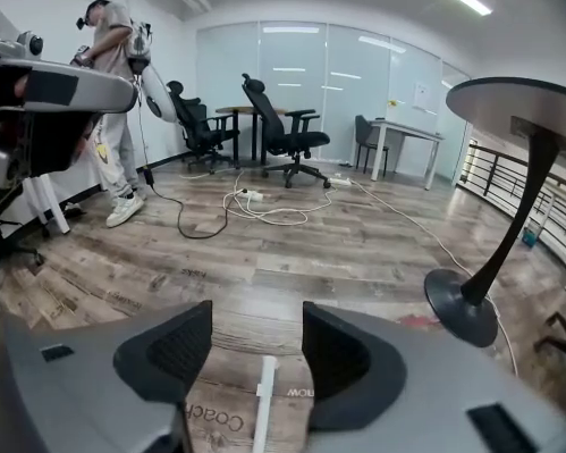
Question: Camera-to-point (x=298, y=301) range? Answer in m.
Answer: About 0.53 meters

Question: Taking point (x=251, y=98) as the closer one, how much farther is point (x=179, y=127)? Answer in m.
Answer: About 1.10 meters

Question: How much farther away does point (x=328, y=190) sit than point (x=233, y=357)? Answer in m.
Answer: About 1.16 meters

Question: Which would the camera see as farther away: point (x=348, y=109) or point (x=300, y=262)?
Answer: Point (x=348, y=109)

